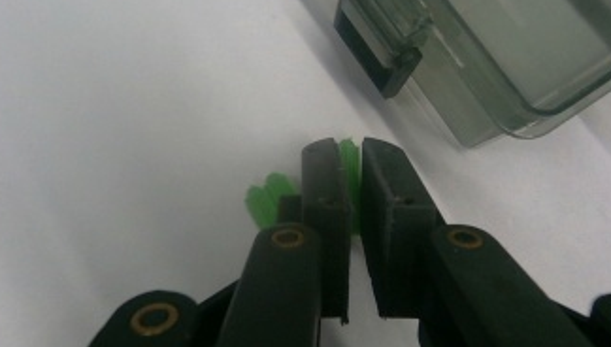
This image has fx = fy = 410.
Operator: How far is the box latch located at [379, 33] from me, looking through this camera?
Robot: 3.6 inches
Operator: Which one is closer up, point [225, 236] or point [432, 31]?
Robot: Point [432, 31]
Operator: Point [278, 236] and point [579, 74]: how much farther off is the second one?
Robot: 1.6 inches
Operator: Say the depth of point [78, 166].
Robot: 4.8 inches
